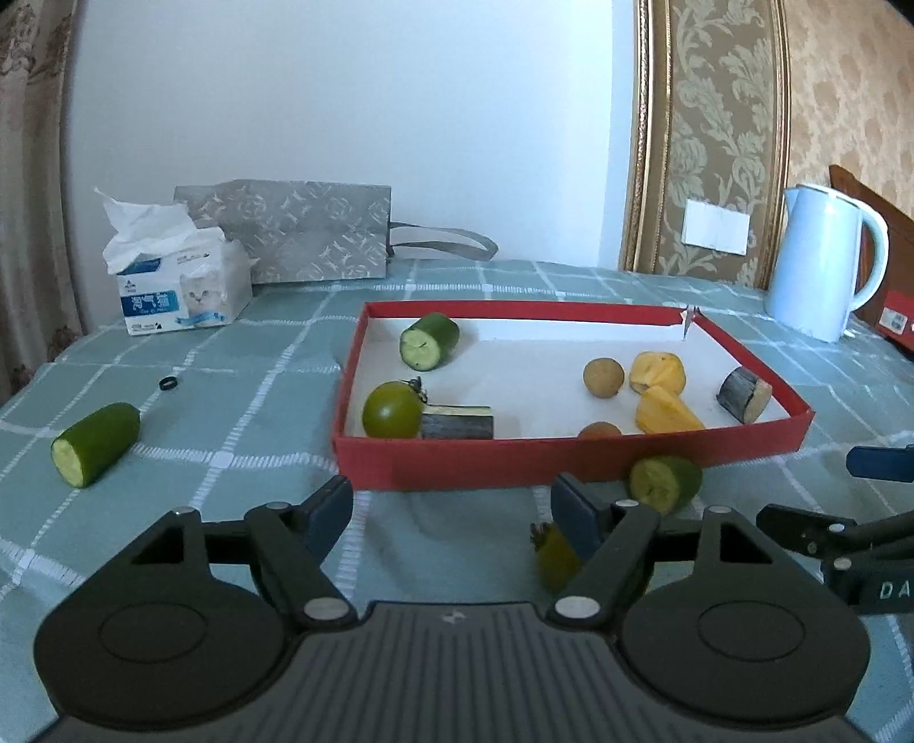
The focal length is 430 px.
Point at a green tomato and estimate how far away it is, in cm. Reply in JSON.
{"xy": [392, 414], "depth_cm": 21.9}
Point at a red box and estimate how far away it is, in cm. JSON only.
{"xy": [372, 463], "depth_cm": 19.5}
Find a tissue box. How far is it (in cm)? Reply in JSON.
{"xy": [195, 287], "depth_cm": 35.5}
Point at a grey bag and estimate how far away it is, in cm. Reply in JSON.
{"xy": [306, 230], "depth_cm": 47.8}
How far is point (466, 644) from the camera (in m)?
0.052
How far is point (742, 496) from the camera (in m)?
0.203
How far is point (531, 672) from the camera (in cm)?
4.6
